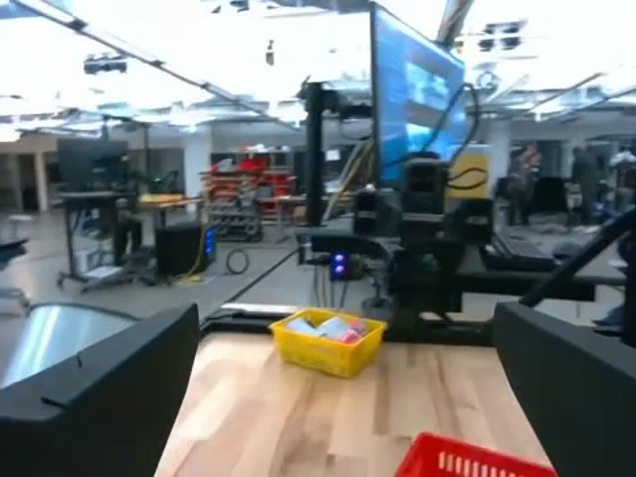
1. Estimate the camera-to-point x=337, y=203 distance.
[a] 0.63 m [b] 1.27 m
b
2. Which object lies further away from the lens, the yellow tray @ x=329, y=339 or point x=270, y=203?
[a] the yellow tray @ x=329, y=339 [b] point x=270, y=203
b
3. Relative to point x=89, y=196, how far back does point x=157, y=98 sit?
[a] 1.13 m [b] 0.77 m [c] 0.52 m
b
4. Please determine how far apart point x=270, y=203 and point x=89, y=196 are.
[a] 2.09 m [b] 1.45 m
a
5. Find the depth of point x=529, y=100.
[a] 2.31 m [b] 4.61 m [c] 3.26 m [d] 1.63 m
b
